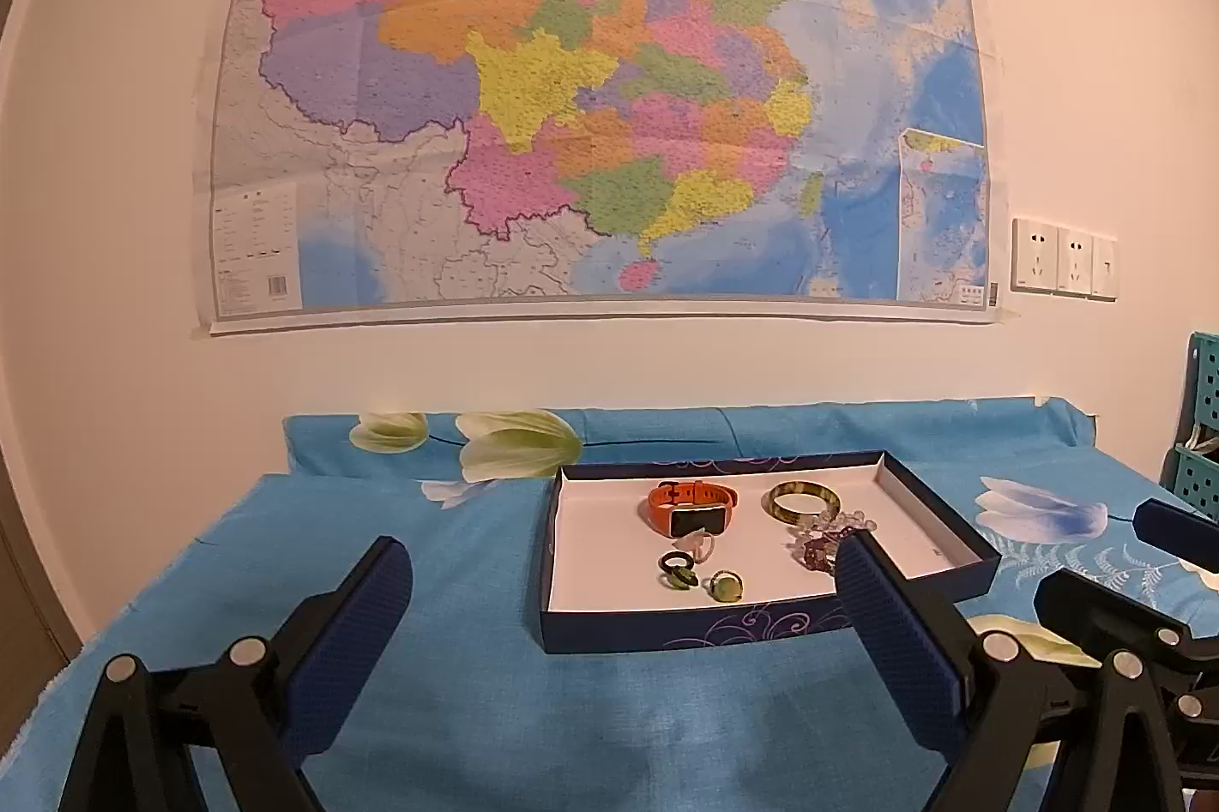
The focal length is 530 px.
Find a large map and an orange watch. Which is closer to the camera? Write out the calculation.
Large map: pixel (523, 66), depth ≈ 43.0 cm
Orange watch: pixel (681, 508), depth ≈ 37.1 cm
Depths: 37.1 < 43.0
Closer to the camera: orange watch
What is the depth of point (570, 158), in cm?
45.9
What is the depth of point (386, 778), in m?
0.171
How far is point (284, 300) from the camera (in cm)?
48.4
